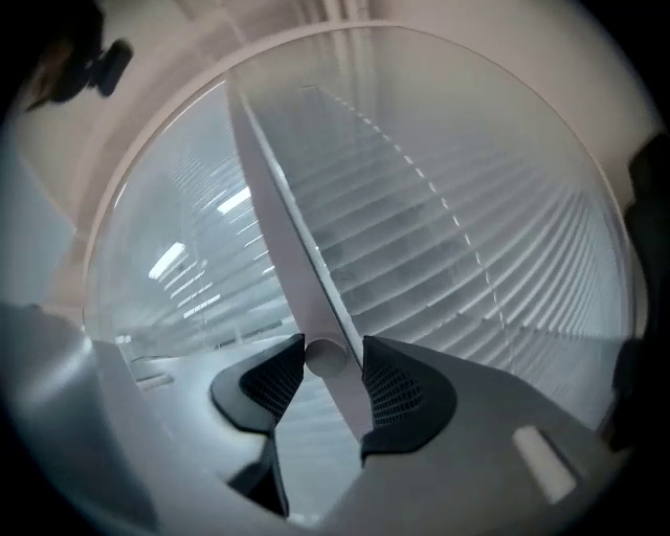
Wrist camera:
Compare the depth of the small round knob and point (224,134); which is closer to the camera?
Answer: the small round knob
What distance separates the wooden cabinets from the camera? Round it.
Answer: The camera can't see the wooden cabinets from here.
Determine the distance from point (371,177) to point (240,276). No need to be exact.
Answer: 192 mm
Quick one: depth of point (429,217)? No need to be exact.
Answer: 147 mm
